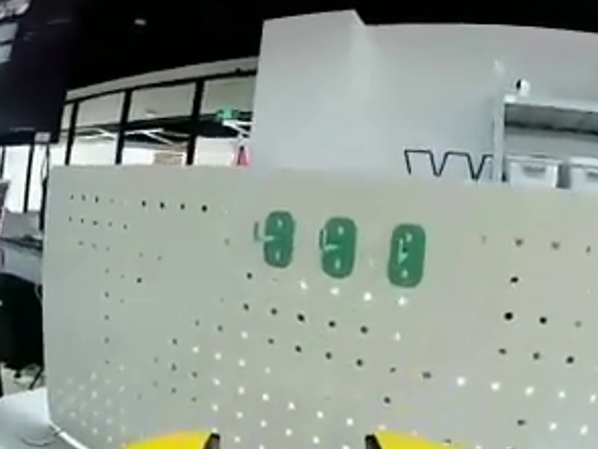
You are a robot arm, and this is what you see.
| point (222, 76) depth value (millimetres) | 4074 |
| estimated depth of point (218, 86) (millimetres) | 4104 |
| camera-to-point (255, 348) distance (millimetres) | 349 |
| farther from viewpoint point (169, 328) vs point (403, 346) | point (169, 328) |
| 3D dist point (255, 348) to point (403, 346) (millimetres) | 124 |
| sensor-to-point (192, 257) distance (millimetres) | 378 |
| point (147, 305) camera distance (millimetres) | 402 |
